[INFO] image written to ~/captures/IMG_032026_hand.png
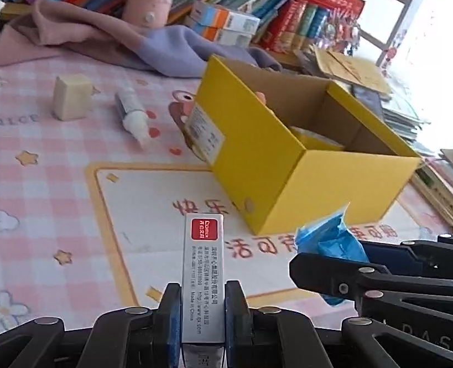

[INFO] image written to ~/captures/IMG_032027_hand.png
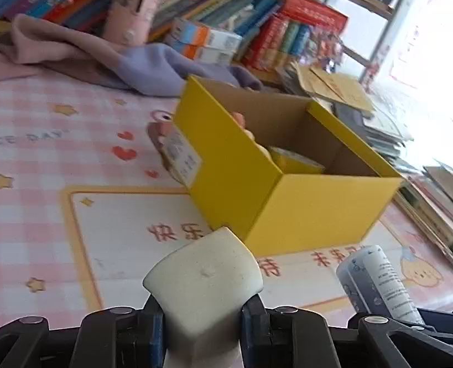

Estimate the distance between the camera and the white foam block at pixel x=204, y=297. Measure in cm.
11.9 centimeters
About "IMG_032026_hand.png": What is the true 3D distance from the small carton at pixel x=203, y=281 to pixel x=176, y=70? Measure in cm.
63.4 centimeters
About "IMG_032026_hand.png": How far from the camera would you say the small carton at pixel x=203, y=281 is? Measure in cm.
12.9 centimeters
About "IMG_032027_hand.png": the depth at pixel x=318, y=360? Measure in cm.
7.6 centimeters
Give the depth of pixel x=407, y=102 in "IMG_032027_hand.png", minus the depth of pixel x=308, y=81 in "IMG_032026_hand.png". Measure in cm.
78.3 centimeters
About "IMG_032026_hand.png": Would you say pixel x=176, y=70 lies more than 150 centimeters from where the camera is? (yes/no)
No
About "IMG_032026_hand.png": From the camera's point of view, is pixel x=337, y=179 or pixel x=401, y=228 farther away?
Pixel x=401, y=228
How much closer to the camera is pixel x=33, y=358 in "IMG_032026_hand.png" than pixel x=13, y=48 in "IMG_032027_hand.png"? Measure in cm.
50.9 centimeters
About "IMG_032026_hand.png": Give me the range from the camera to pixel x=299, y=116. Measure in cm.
67.4 centimeters
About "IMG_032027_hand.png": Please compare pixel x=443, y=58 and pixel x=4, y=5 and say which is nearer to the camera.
Pixel x=4, y=5
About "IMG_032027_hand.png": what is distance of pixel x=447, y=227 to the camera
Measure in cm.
67.9 centimeters
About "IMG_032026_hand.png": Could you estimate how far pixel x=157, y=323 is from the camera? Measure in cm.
10.1 centimeters
